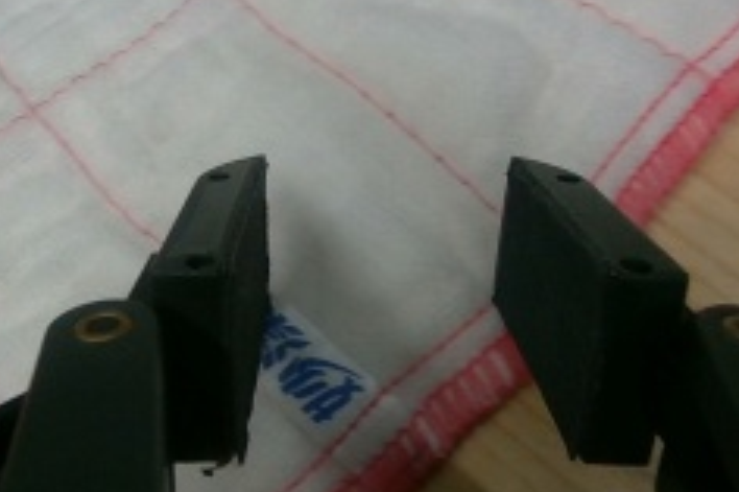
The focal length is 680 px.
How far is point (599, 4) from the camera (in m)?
0.136
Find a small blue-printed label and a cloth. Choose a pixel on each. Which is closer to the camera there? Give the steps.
Small blue-printed label: pixel (320, 383), depth ~ 10.5 cm
Cloth: pixel (14, 10), depth ~ 14.9 cm
Comparison: 10.5 < 14.9
Answer: small blue-printed label
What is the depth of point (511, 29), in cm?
13.4
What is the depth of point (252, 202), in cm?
8.7
